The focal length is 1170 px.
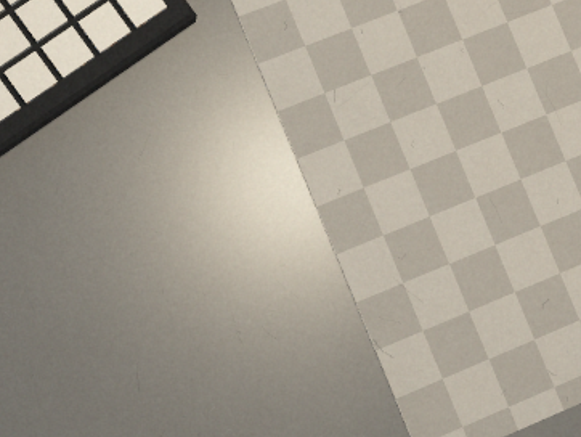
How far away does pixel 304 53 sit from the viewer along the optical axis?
0.524 m

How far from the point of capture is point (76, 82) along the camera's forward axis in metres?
0.494

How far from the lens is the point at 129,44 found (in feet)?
1.638

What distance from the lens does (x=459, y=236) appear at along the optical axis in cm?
52.5

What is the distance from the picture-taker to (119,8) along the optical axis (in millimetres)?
501
